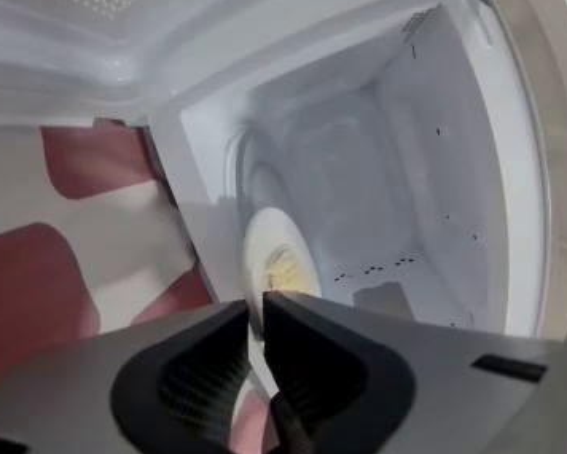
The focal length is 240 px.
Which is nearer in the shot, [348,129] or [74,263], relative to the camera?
[74,263]

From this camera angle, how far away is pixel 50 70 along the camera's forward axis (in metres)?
0.051

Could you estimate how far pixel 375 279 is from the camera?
37.8 cm

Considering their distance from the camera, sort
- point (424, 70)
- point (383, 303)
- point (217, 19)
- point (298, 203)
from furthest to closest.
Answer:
point (298, 203) → point (383, 303) → point (424, 70) → point (217, 19)

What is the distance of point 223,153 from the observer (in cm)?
18.3

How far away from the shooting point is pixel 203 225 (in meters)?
0.160

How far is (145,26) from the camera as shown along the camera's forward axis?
6.1 cm

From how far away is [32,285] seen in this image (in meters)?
0.074

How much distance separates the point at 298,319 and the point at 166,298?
0.356 ft

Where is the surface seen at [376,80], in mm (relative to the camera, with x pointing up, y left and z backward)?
(184, -127, -270)

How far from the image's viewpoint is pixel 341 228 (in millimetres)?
415

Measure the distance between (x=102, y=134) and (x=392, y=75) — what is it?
280 mm

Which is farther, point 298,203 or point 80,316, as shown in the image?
point 298,203

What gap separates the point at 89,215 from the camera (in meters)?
0.109

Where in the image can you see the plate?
[281,250]

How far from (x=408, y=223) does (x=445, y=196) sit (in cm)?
13.5

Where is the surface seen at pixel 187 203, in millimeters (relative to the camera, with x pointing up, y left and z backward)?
(15, 66, -155)

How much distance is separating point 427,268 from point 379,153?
189 mm
